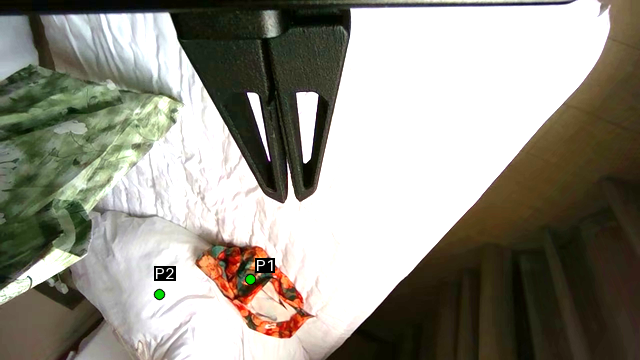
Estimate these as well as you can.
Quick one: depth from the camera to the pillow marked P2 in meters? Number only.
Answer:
1.064
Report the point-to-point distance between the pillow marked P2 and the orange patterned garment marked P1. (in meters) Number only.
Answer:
0.309
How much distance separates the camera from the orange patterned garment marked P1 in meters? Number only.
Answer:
1.053
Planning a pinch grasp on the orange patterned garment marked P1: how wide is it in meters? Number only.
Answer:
0.202
